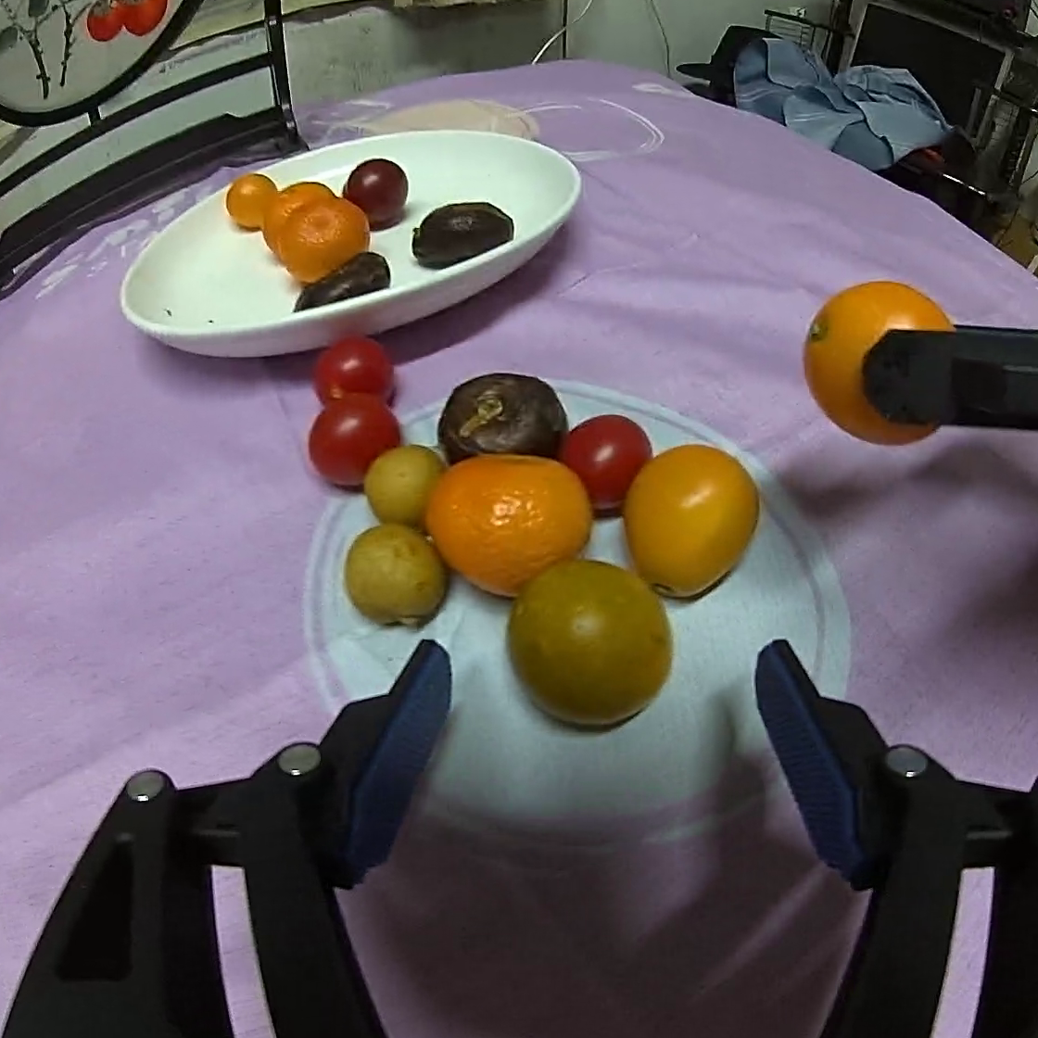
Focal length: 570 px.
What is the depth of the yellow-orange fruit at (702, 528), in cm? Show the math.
True span: about 3.6 cm
Endpoints: (634, 478), (742, 558)
Span in pixels = sqrt((742 - 634)^2 + (558 - 478)^2) = 134 px
Distance from the camera = focal length * true span / span in pixels = 570 * 3.6 / 134 = 15.3 cm
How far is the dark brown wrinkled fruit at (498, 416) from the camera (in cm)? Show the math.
True span: about 4.0 cm
Endpoints: (438, 420), (565, 413)
Span in pixels = sqrt((565 - 438)^2 + (420 - 413)^2) = 127 px
Distance from the camera = focal length * true span / span in pixels = 570 * 4.0 / 127 = 18.0 cm
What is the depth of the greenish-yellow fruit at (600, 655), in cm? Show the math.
True span: about 3.8 cm
Endpoints: (543, 572), (639, 712)
Span in pixels = sqrt((639 - 543)^2 + (712 - 572)^2) = 170 px
Distance from the camera = focal length * true span / span in pixels = 570 * 3.8 / 170 = 12.7 cm
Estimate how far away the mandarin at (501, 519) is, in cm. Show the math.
True span: about 4.0 cm
Endpoints: (441, 557), (575, 473)
Span in pixels = sqrt((575 - 441)^2 + (557 - 473)^2) = 158 px
Distance from the camera = focal length * true span / span in pixels = 570 * 4.0 / 158 = 14.4 cm
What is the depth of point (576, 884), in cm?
10.9
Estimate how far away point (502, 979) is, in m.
0.09
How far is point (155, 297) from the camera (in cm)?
21.4
